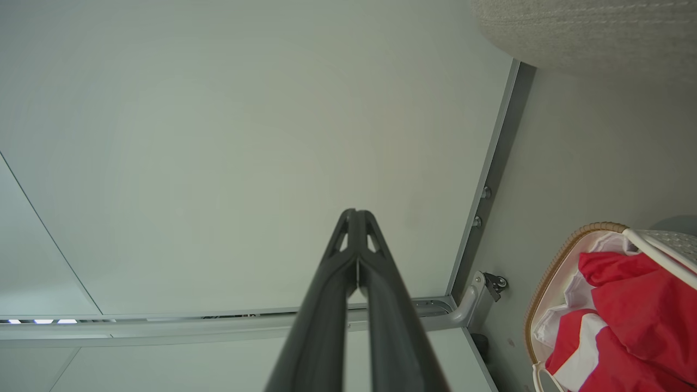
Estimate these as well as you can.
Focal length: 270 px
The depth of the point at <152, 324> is 81.8 cm.
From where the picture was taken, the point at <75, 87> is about 52.6 cm away.
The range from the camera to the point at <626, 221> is 42.1 cm.
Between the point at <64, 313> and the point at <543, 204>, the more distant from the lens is the point at <64, 313>.
